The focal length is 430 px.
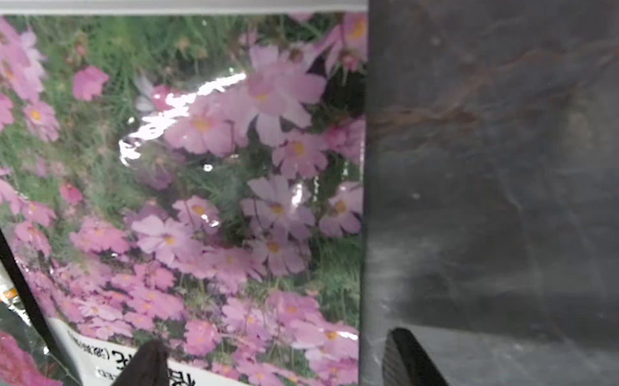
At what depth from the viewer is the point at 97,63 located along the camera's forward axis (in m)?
0.086

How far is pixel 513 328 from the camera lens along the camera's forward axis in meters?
0.102

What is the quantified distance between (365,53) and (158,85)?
0.143 feet

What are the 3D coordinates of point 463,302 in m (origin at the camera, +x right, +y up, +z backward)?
(0.033, -0.021, -0.102)

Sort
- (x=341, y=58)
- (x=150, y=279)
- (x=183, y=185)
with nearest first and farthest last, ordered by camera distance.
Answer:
1. (x=341, y=58)
2. (x=183, y=185)
3. (x=150, y=279)

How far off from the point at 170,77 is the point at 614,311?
0.098 m

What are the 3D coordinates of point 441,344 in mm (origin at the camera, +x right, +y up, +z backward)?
(31, -32, -111)

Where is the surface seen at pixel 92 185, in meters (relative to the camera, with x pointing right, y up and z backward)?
(-0.056, 0.002, -0.107)

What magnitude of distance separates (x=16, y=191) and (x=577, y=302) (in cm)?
14.1

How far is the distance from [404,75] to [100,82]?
6.4cm

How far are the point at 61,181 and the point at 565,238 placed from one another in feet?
0.383

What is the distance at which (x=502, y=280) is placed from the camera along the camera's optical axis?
96mm

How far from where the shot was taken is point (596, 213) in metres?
0.082

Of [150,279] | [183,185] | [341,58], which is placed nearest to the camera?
[341,58]

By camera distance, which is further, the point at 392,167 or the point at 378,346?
the point at 378,346

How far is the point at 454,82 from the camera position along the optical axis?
76 mm

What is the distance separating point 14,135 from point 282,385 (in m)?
0.100

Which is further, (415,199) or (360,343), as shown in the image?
(360,343)

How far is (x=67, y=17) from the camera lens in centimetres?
8.2

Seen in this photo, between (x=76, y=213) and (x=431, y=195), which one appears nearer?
(x=431, y=195)

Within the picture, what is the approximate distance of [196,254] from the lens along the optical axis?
11.2 centimetres

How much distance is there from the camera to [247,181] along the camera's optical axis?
0.095 meters

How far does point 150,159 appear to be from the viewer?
3.85 inches
